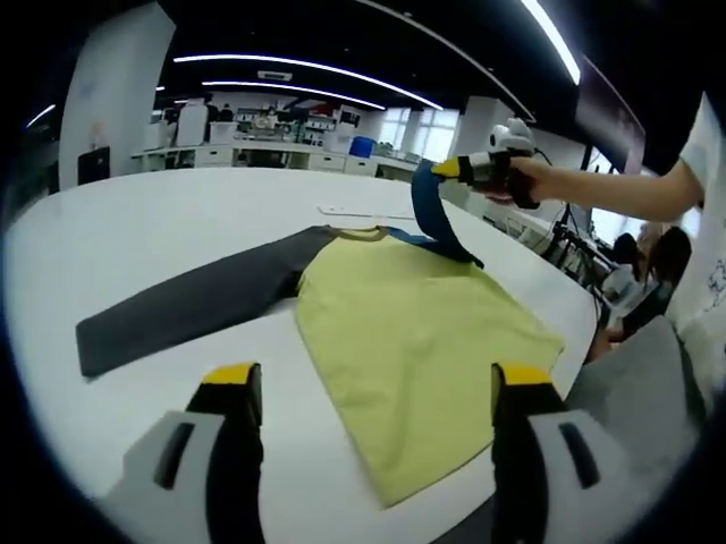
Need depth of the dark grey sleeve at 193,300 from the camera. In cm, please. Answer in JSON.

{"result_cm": 21.5}

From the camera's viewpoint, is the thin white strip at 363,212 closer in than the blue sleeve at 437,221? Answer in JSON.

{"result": false}

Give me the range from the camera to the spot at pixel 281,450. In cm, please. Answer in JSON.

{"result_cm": 12.3}

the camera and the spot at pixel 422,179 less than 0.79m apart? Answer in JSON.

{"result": true}

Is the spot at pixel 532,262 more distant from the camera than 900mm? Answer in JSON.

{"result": false}

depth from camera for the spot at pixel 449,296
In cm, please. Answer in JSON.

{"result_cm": 35.6}

